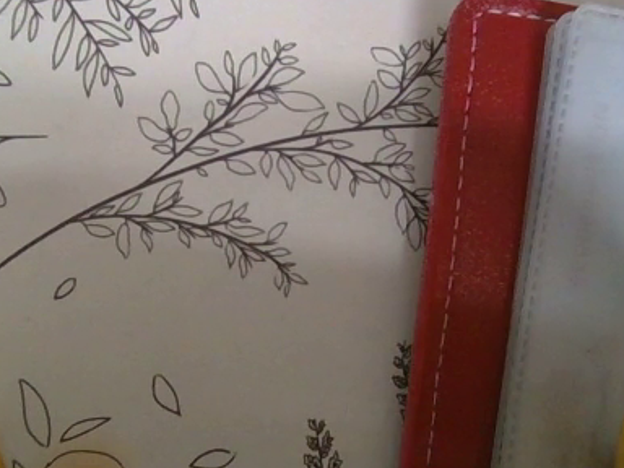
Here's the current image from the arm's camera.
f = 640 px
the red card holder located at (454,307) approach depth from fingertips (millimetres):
10
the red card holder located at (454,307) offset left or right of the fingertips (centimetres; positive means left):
-2.3
